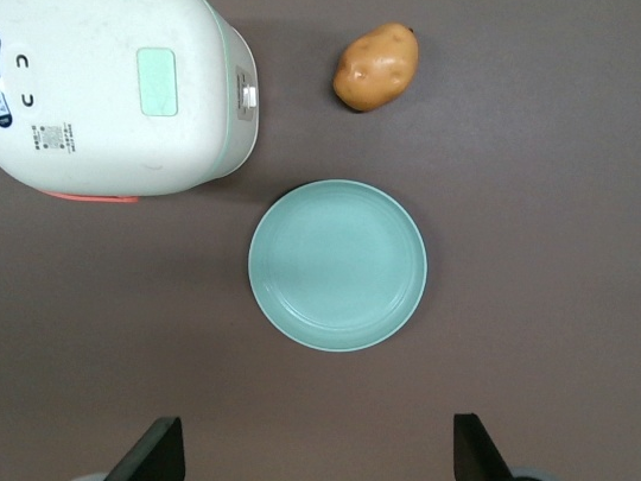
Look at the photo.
If the pale green button at <158, 83> must end up exactly halfway across the photo, which way does it travel, left or right?
A) right B) left
Answer:
A)
Sweeping the potato farther from the pale green button at <158, 83>: fingers go on which side of the potato, left or right, in the camera view?
A) right B) left
Answer:
B)
